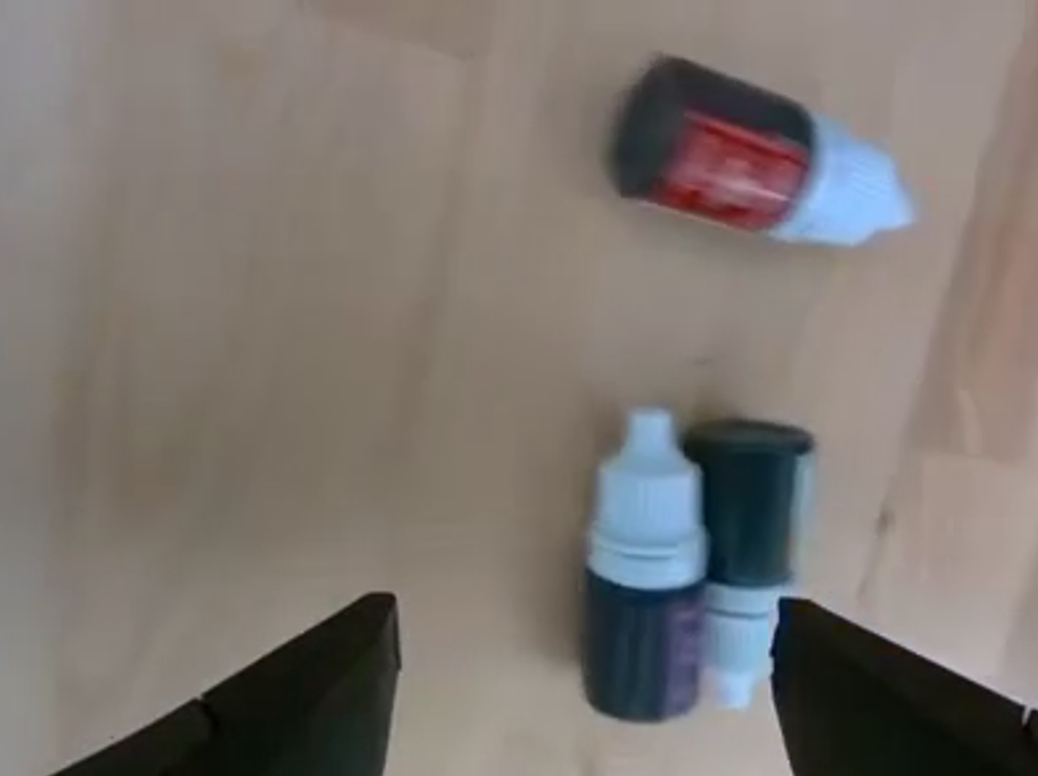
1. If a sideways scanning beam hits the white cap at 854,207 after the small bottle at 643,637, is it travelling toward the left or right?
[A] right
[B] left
A
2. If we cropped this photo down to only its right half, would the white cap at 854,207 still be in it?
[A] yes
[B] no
A
